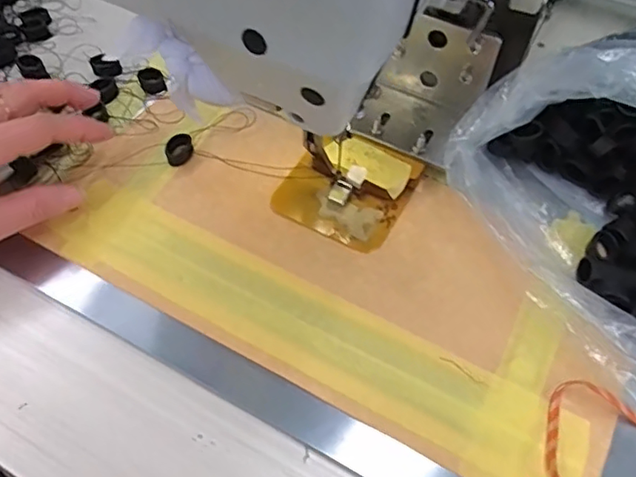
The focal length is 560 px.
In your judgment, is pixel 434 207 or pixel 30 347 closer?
pixel 30 347

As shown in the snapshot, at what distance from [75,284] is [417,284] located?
0.208m

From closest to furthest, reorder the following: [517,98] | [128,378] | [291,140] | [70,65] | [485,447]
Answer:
[485,447] → [128,378] → [517,98] → [291,140] → [70,65]

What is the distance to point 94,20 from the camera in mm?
435

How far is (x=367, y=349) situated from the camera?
292mm

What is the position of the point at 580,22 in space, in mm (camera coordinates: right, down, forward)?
(211, -173, 449)

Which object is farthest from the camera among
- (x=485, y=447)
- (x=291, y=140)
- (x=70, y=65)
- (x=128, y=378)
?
(x=70, y=65)

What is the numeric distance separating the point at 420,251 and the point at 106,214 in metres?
0.189

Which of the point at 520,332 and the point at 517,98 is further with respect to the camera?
the point at 517,98

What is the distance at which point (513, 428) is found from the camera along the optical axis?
0.269 m

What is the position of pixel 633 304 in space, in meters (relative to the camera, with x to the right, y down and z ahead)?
(0.160, 0.033, 0.285)

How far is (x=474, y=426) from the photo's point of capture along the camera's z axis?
270 mm

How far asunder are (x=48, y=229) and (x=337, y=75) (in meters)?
0.208

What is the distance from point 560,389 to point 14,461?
0.265m

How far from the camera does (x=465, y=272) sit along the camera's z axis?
1.037 feet

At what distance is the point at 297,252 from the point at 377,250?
1.83 inches

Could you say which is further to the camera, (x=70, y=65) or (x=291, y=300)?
(x=70, y=65)

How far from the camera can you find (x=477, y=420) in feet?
0.892

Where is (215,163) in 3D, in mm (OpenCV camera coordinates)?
(-65, -48, 359)

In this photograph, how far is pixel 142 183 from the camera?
347 mm

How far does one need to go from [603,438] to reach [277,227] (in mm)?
202

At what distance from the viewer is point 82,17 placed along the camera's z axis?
0.435 metres

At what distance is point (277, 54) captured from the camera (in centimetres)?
21.5
